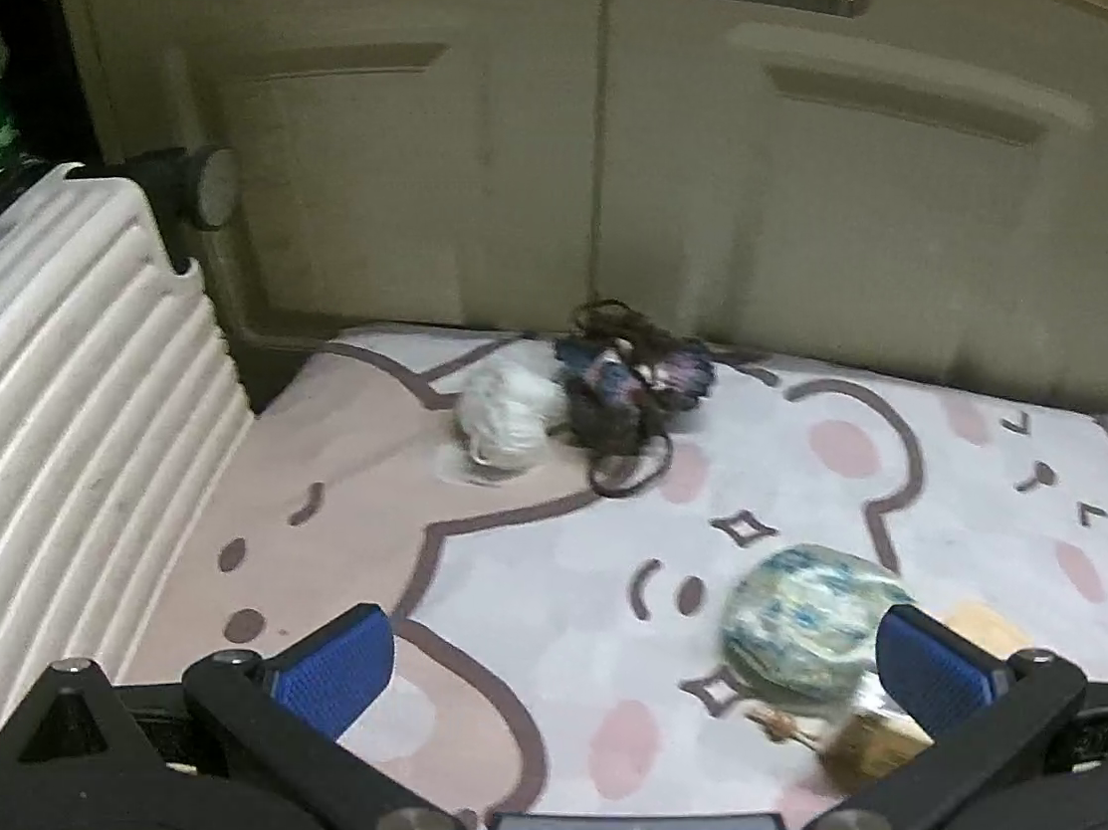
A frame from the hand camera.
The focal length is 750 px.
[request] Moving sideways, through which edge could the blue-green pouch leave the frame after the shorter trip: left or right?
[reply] right
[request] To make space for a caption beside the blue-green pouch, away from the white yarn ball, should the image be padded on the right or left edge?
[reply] right
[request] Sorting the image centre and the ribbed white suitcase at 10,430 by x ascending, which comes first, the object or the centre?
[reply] the object
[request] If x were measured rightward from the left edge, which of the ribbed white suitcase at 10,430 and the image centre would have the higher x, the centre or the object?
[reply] the centre
